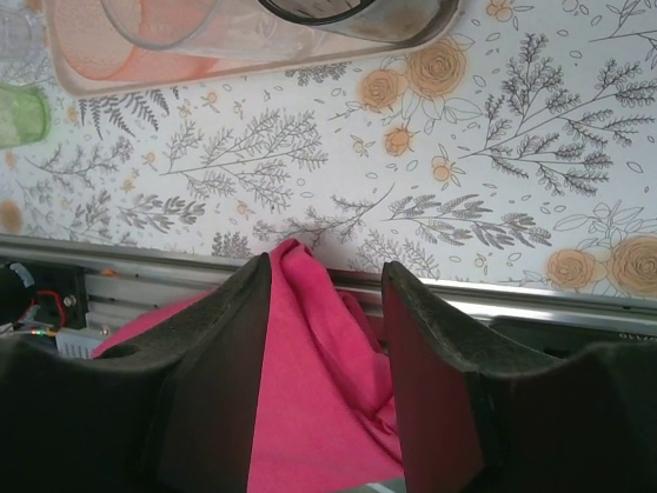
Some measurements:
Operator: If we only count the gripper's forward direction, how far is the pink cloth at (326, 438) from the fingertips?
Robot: 0.3 inches
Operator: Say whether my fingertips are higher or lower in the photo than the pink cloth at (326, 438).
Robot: higher
